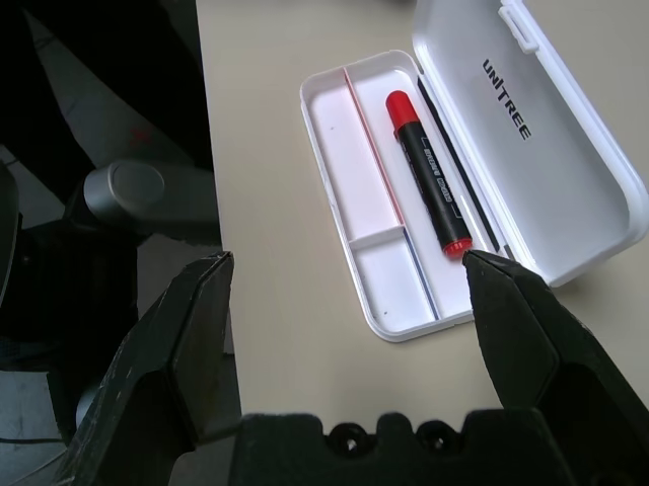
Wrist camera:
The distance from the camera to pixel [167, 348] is 78mm.
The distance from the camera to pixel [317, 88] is 310mm.
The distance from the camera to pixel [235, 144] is 303mm.
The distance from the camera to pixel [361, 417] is 219mm.
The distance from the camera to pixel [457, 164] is 258mm.
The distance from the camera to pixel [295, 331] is 243mm.
